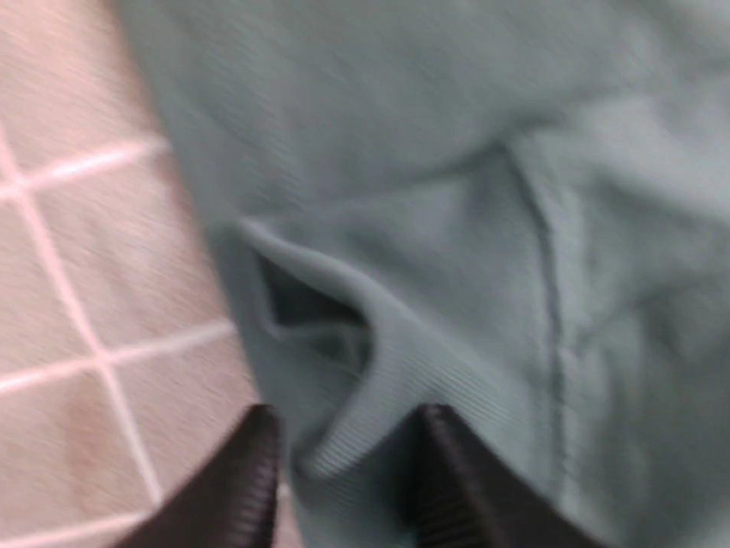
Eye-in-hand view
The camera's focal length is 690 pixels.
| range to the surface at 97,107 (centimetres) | 13 |
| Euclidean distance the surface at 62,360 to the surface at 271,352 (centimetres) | 5 |
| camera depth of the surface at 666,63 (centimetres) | 13 |
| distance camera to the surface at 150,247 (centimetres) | 14 |
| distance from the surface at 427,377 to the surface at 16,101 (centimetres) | 10 |
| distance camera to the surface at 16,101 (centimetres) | 13 |
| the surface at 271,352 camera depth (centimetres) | 14 |
